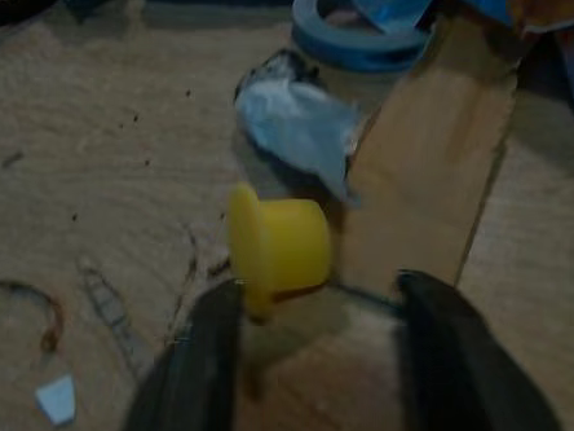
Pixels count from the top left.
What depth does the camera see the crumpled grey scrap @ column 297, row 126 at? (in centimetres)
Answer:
approximately 12.9 cm
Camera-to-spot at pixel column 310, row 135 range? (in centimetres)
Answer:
approximately 12.5 cm
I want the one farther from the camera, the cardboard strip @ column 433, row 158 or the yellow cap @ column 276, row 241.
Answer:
the cardboard strip
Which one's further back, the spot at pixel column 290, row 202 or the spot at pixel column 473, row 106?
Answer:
the spot at pixel column 473, row 106
